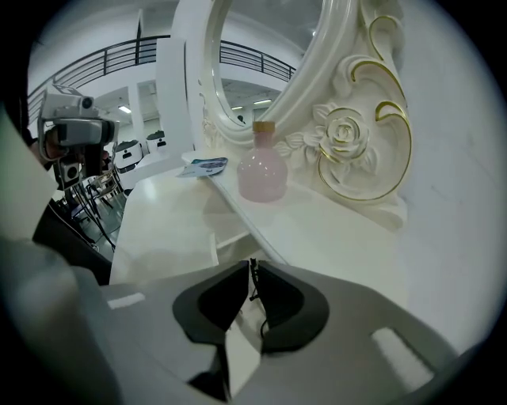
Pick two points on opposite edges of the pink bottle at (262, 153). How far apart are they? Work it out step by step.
Real size ≈ 10.5 cm
Edges: (262, 121), (262, 202)
Apparent size = 202 − 121 = 81 px
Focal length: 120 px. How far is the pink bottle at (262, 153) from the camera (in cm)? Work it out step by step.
Distance from the camera = focal length × real size ÷ apparent size = 120 × 10.5 ÷ 81 = 15.6 cm
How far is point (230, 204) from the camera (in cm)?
18.2
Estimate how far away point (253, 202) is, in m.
0.170
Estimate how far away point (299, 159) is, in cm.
19.2
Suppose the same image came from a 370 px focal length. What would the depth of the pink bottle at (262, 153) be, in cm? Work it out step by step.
Distance from the camera = focal length × real size ÷ apparent size = 370 × 10.5 ÷ 81 = 48.0 cm
